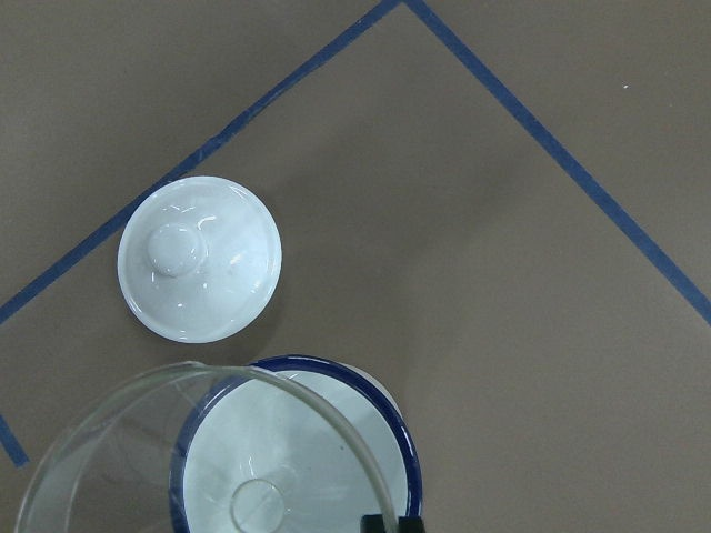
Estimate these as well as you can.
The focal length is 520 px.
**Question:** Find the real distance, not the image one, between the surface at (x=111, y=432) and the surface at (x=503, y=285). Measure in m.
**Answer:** approx. 0.229 m

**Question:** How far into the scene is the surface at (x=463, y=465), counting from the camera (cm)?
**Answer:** approx. 30.8 cm

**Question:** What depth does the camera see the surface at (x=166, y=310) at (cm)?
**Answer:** approx. 32.0 cm

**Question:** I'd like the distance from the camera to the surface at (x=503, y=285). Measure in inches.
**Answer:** approx. 12.6 in

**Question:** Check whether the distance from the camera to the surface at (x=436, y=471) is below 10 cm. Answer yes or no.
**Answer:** no

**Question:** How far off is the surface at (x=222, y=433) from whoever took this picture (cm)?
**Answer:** approx. 21.4 cm

